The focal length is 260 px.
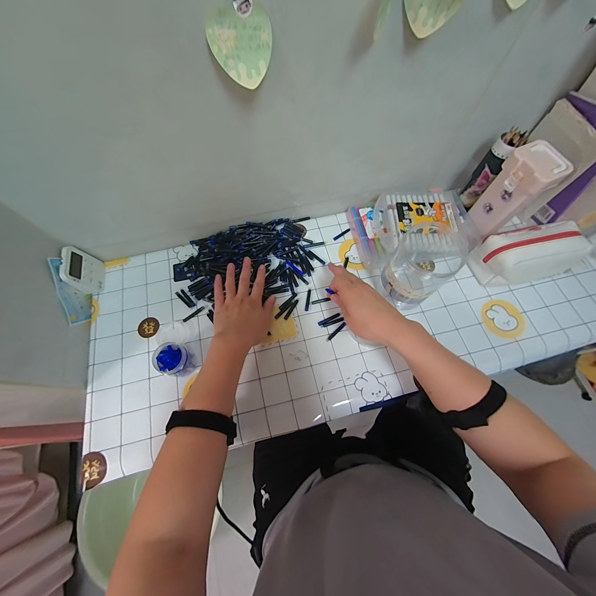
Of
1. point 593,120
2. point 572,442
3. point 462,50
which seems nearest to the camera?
point 462,50

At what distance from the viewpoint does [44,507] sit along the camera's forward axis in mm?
760

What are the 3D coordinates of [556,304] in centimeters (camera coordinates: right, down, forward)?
(53.5, 1.3, 53.3)

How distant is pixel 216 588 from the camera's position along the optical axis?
0.884 metres

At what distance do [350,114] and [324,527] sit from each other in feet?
1.978

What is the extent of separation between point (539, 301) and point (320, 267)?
460 millimetres

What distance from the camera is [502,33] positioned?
1.180 feet

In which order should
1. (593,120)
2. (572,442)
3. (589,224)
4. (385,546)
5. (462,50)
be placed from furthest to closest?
(572,442) → (589,224) → (593,120) → (462,50) → (385,546)

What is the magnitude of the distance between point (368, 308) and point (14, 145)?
548 millimetres

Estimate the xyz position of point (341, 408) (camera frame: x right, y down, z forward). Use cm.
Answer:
(7.6, 19.3, 44.9)

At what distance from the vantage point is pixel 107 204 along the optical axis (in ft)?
1.552

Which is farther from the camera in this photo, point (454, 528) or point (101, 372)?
point (101, 372)

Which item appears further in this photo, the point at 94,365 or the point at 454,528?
the point at 94,365

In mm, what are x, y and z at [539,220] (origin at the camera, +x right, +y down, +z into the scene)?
(538, -172, 572)

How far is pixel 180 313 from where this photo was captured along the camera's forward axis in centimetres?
50.9

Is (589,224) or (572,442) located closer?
(589,224)

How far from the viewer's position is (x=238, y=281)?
50.6cm

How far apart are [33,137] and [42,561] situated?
1.098m

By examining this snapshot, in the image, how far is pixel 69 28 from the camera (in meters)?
0.291

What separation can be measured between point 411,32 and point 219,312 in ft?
1.556

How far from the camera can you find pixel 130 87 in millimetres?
352

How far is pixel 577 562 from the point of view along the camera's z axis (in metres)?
0.231

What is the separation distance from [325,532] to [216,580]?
96.2cm
